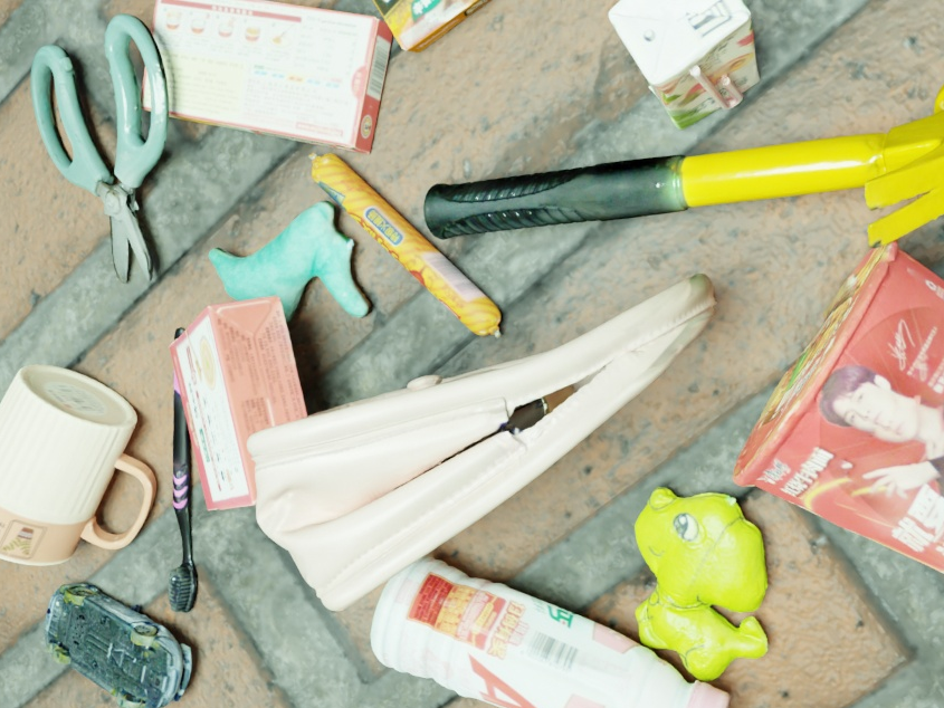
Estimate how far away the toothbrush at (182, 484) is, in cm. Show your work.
Edges: (176, 382), (175, 611)
Physical size across the line of sight ≈ 15.1 cm
Apparent size = sqrt((176 - 175)^2 + (611 - 382)^2) = 229 px
Focal length ≈ 1030 px
Depth = focal length * physical size / apparent size = 1030 * 15.1 / 229 = 67.9 cm
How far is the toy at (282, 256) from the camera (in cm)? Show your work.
Edges: (229, 296), (354, 241)
Physical size across the line of sight ≈ 8.4 cm
Apparent size = sqrt((354 - 229)^2 + (296 - 241)^2) = 137 px
Depth = focal length * physical size / apparent size = 1030 * 8.4 / 137 = 63.2 cm
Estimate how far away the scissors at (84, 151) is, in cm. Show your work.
Edges: (65, 52), (118, 276)
Physical size across the line of sight ≈ 15.0 cm
Apparent size = sqrt((118 - 65)^2 + (276 - 52)^2) = 230 px
Depth = focal length * physical size / apparent size = 1030 * 15.0 / 230 = 67.2 cm
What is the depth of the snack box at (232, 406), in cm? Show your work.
Edges: (207, 307), (252, 505)
Physical size across the line of sight ≈ 12.3 cm
Apparent size = sqrt((252 - 207)^2 + (505 - 307)^2) = 203 px
Depth = focal length * physical size / apparent size = 1030 * 12.3 / 203 = 62.4 cm
